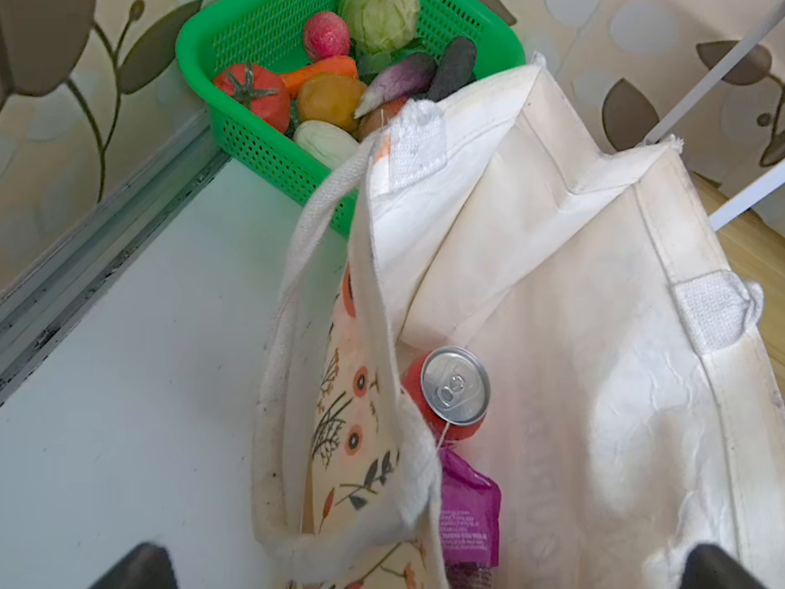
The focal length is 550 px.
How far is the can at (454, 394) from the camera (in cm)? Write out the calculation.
Physical size ≈ 5.9 cm
Edges: (429, 353), (476, 429)
Size in the image = √((476 − 429)² + (429 − 353)²) = 89 px
Depth = focal length × physical size / size in the image = 550 × 5.9 / 89 = 36.5 cm
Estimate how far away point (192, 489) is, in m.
0.388
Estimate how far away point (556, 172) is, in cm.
30.9
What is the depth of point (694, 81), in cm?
66.8
